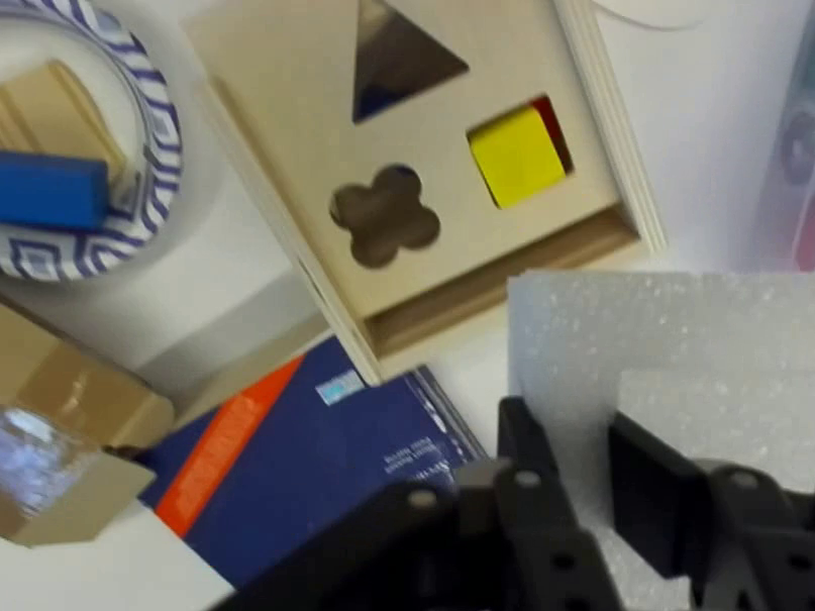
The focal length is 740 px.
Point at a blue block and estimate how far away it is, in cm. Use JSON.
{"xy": [40, 190], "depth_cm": 36.4}
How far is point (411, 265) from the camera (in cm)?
30.3
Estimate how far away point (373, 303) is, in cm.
30.7
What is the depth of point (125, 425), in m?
0.390
